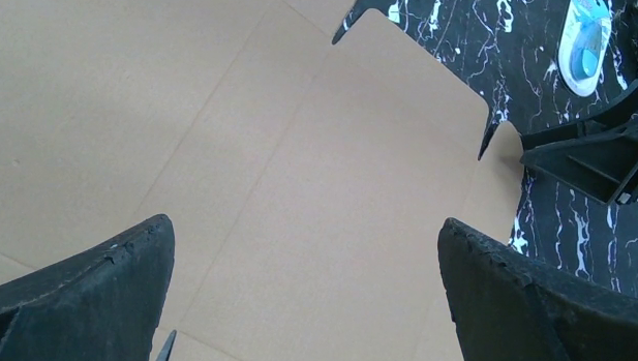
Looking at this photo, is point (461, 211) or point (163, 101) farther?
point (461, 211)

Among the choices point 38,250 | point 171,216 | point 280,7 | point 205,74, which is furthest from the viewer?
point 280,7

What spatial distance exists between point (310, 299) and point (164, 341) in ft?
0.34

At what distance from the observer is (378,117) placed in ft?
1.26

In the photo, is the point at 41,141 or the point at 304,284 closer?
the point at 41,141

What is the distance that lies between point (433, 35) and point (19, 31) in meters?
0.34

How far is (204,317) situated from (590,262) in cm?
42.0

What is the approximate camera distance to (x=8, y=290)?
0.281 ft

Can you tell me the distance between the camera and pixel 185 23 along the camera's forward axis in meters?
0.32

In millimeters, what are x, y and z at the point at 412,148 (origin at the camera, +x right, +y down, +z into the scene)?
(82, -28, 396)

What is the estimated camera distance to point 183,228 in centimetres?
29.5

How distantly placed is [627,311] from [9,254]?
0.29 meters

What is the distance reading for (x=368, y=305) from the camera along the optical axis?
0.35 meters

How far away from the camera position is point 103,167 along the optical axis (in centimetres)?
27.8

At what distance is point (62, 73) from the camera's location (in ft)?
0.90

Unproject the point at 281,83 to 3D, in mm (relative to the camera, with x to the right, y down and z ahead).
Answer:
(-29, -75, 346)

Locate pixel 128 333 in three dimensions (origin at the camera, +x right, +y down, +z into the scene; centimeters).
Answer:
(-4.8, 3.9, 11.2)

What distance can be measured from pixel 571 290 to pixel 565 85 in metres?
0.51

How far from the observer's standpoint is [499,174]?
1.455 feet

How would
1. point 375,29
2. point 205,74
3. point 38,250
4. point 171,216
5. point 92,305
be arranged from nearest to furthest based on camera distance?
point 92,305, point 38,250, point 171,216, point 205,74, point 375,29

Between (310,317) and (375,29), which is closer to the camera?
(310,317)

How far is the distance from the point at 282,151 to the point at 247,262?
0.09 meters

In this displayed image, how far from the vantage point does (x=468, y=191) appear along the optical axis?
1.375 ft
